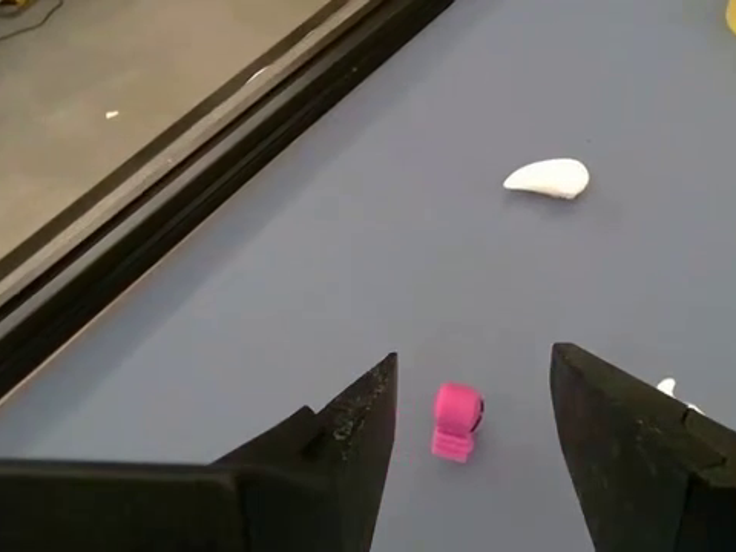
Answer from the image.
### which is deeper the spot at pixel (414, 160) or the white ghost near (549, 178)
the spot at pixel (414, 160)

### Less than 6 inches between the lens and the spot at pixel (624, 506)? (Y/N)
Y

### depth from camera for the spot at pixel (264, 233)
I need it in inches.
8.1 inches

